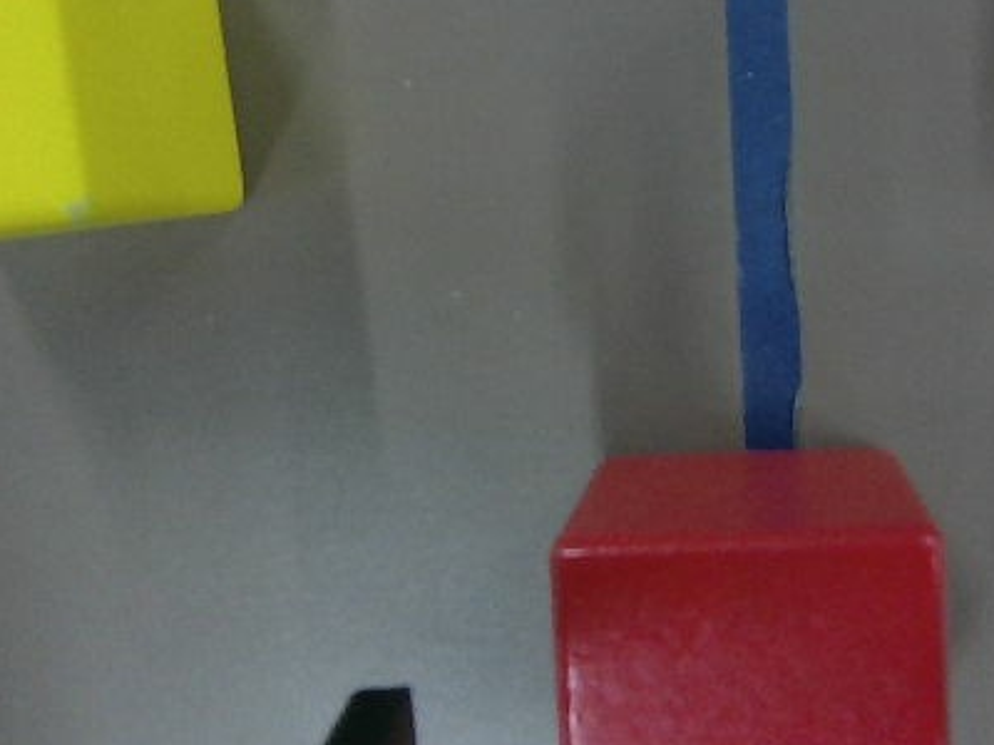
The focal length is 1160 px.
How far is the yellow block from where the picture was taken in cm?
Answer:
In camera coordinates, the yellow block has a depth of 15 cm.
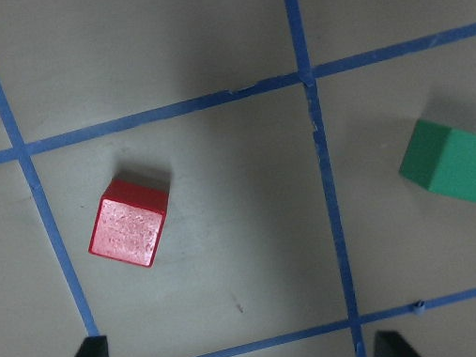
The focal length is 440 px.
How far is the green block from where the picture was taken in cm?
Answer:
In camera coordinates, the green block has a depth of 32 cm.
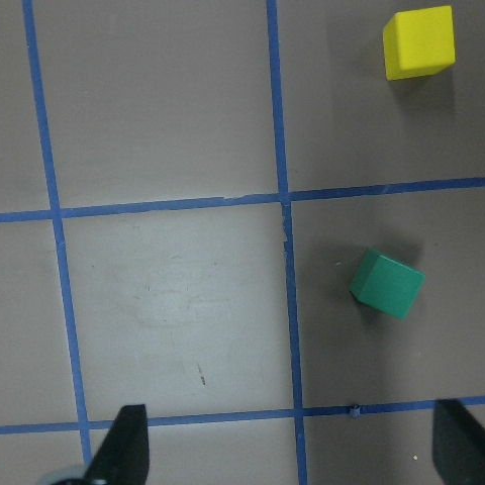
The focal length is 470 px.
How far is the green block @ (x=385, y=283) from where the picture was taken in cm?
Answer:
In camera coordinates, the green block @ (x=385, y=283) has a depth of 45 cm.
